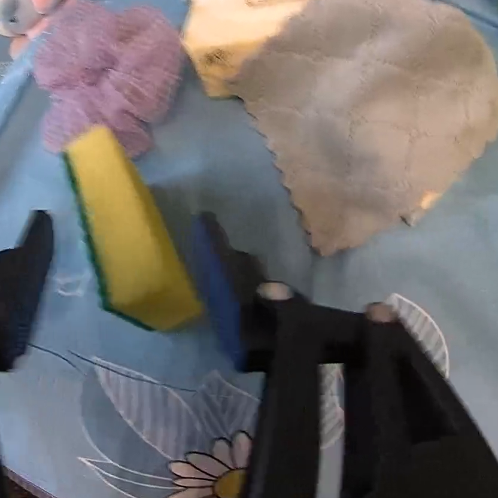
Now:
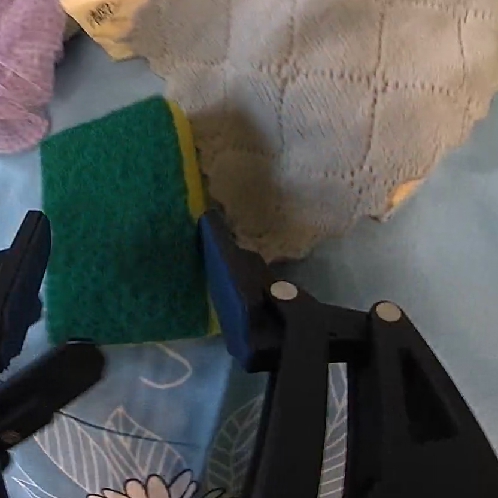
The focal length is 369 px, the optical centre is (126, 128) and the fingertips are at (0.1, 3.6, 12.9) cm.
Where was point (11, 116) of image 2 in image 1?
[124, 128]
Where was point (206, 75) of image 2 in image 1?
[292, 117]
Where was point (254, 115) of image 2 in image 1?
[328, 147]
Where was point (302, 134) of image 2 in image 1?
[362, 162]
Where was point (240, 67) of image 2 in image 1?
[321, 113]
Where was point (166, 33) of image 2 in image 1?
[264, 82]
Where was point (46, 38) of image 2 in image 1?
[169, 68]
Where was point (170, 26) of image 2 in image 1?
[269, 77]
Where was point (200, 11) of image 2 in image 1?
[295, 69]
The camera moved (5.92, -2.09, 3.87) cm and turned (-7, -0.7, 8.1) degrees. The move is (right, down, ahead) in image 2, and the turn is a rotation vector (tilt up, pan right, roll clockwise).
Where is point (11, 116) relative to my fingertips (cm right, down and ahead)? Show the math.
In image 1: (124, 128)
Lens distortion: small
With the camera's turn undone = (124, 128) rotated by (7, 0.7, -8.1) degrees = (125, 83)
Shift in x = 125 - 11 = 114 px
Pixels from centre = 125 - 126 = -1 px
Depth = (focal length * move right - pixels from centre * move ahead) / shift = (369 * 5.92 - (-1) * 3.87) / 114 = (2184.48 - (-3.87)) / 114 = 2188.35 / 114 = 19.2 cm
Right of the camera ≈ -6.2 cm
Down from the camera ≈ -0.7 cm
From the fingertips = (right, down, depth) - fingertips = (-6.2, -0.7, 19.2) - (0.1, 3.6, 12.9) = (-6.3, -4.3, 6.3) cm
If I closed now, would that point be between the fingertips? no
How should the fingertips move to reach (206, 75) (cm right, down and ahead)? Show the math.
In image 1: (292, 117)
Lens distortion: too large to triangulate
Depth by eye ≈ 15.5 cm
Right of the camera ≈ 3.5 cm
Down from the camera ≈ -2.3 cm
From the fingertips = (right, down, depth) - fingertips = (3.5, -2.3, 15.5) - (0.1, 3.6, 12.9) = (3.4, -5.9, 2.6) cm
If I closed now, would that point be between the fingertips? no
